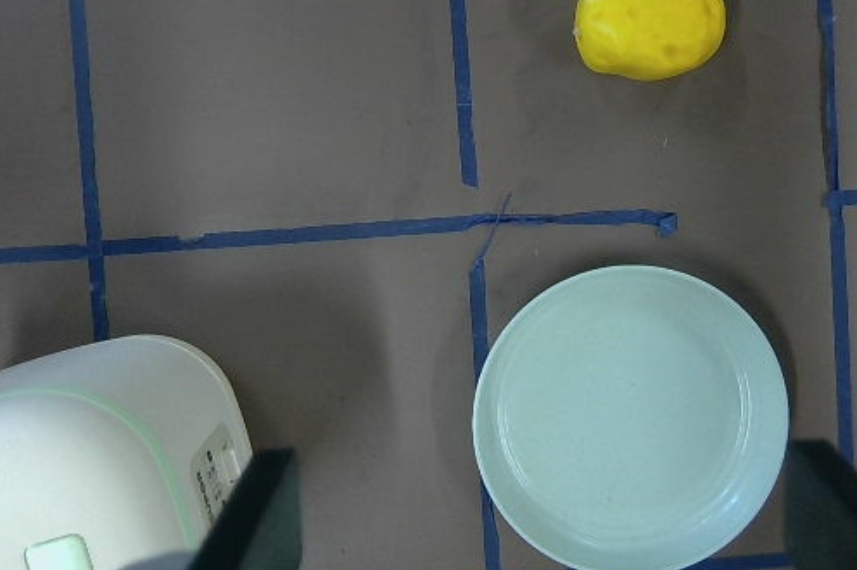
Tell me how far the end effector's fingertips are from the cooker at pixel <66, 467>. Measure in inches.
It's 10.8in.
